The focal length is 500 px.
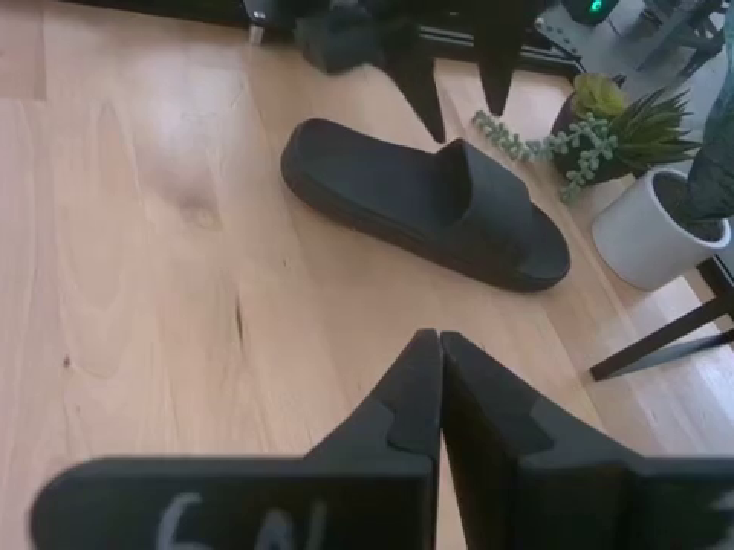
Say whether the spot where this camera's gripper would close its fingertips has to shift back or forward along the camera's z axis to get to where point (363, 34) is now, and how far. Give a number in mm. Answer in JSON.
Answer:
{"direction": "forward", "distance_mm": 148}

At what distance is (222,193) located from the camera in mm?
346

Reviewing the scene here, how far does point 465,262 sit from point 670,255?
19.9 centimetres

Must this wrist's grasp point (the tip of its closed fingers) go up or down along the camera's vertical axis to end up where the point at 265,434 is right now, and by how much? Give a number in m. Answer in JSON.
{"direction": "down", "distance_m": 0.068}

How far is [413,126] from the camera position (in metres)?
0.464

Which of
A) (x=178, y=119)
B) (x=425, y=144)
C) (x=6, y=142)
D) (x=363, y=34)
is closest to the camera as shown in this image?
(x=363, y=34)

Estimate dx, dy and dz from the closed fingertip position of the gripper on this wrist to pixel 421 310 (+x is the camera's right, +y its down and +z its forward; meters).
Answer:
(0.021, 0.007, 0.244)

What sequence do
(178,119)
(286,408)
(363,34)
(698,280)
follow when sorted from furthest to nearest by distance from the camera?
1. (698,280)
2. (178,119)
3. (286,408)
4. (363,34)

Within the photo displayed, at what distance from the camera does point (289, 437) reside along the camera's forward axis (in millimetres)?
274

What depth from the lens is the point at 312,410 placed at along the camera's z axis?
28.7cm

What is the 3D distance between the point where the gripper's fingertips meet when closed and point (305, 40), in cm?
21.7

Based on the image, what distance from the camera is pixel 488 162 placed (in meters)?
0.370

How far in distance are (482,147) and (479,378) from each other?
44.2 centimetres

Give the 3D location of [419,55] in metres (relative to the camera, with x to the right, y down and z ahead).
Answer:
(0.030, -0.124, 0.278)

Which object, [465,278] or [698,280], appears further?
[698,280]

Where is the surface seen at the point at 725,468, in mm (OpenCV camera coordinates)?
(27, 15, 35)

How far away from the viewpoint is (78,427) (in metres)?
0.244

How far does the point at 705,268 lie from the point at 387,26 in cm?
44.4

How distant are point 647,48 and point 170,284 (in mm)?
3422

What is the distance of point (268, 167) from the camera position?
1.224 feet

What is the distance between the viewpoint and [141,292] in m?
0.290

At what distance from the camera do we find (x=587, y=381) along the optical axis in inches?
14.67

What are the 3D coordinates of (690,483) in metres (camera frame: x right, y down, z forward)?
(0.023, 0.015, 0.033)

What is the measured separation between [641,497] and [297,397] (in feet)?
0.872

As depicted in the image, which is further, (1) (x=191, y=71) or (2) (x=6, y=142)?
(1) (x=191, y=71)

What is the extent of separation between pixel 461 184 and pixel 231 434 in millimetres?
224

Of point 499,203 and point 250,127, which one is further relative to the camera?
point 250,127
